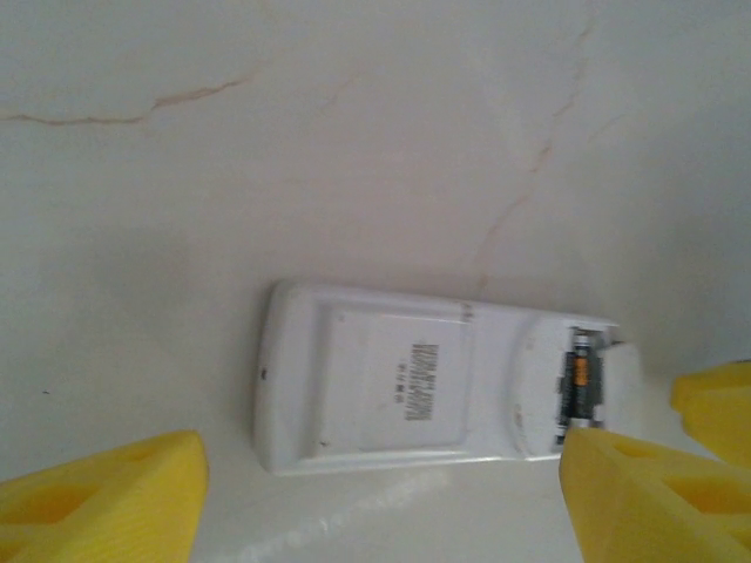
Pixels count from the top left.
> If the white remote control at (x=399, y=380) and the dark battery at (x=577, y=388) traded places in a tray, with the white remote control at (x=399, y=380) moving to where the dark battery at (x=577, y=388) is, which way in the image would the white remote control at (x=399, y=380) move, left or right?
right
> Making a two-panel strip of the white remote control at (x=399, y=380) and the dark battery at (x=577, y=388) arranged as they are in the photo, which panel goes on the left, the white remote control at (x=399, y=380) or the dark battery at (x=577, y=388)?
the white remote control
